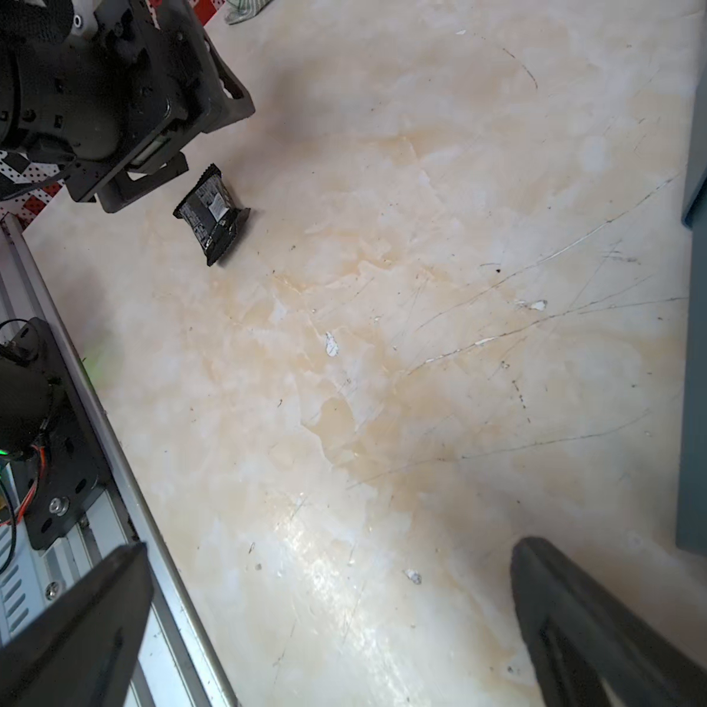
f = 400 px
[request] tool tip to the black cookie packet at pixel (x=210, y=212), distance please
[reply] 28.0 centimeters
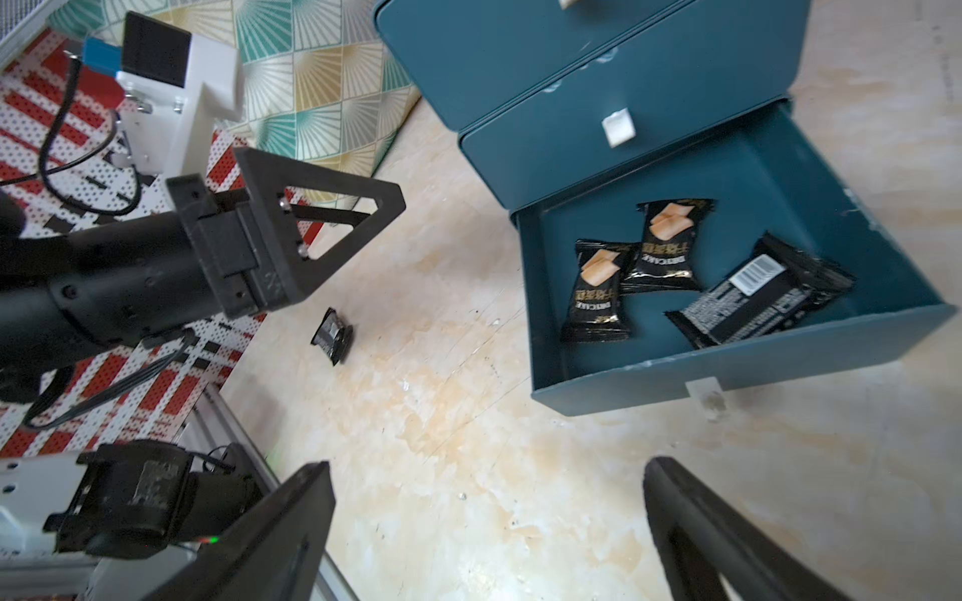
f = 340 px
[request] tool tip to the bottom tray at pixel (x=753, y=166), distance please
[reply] 30.5 centimeters
